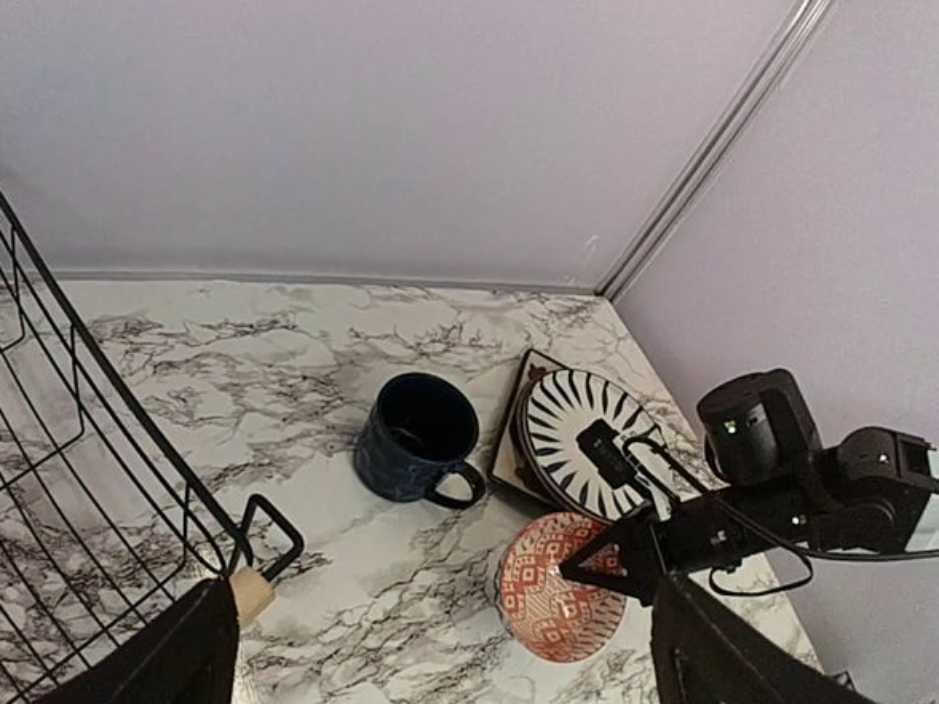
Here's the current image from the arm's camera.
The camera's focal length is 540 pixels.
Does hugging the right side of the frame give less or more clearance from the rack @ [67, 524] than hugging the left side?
More
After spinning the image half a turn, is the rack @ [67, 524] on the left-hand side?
No
